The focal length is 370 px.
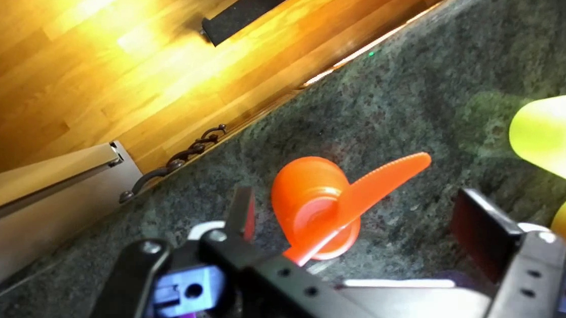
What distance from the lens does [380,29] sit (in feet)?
4.051

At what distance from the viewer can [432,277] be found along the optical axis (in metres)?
0.379

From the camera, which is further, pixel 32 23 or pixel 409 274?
pixel 32 23

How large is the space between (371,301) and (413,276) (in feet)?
1.052

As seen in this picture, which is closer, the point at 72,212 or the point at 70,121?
the point at 72,212

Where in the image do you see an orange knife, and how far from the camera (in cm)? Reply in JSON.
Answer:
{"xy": [390, 179], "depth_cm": 26.5}

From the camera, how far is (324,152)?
35.2 centimetres

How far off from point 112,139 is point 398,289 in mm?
1341

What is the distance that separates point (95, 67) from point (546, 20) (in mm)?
1251

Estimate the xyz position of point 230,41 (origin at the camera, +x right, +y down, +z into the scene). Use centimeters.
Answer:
(-17.1, -38.5, 122.3)

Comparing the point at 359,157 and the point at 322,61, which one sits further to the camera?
the point at 322,61

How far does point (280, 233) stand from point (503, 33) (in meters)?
0.278

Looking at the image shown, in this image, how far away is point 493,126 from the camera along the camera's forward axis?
13.94 inches

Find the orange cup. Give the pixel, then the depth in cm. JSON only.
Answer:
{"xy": [304, 190], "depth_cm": 27.7}

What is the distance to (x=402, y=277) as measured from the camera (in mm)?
377

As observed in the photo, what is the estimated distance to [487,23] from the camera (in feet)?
1.106

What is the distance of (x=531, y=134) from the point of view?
1.048 ft

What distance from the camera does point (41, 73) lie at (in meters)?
1.231

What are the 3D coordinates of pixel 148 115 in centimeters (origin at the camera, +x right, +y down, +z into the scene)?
(-45.9, -14.9, 126.8)
